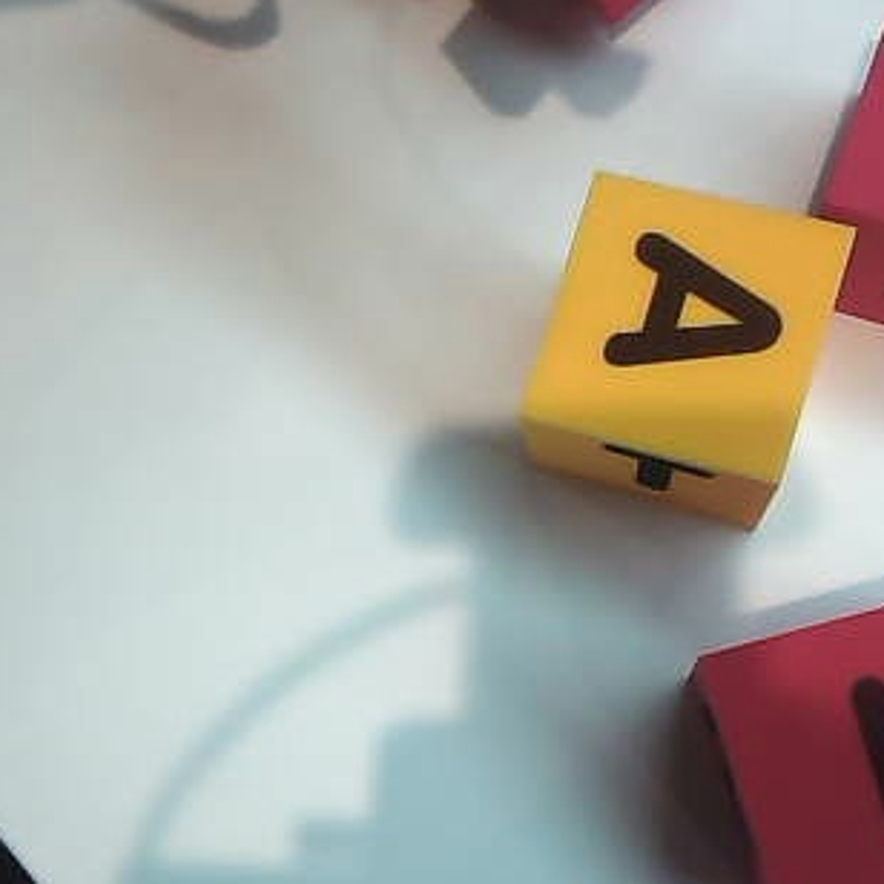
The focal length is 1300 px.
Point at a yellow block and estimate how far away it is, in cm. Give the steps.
Position in the image: (696, 297)
Edges: (637, 490), (725, 201)
Size in pixels = √((725 - 637)² + (490 - 201)²) = 302 px
True size ≈ 5.9 cm
Distance from the camera = focal length · true size / size in pixels = 1300 · 5.9 / 302 = 25.4 cm
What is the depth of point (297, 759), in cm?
28.9
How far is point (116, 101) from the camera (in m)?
0.326
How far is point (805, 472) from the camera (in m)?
0.282
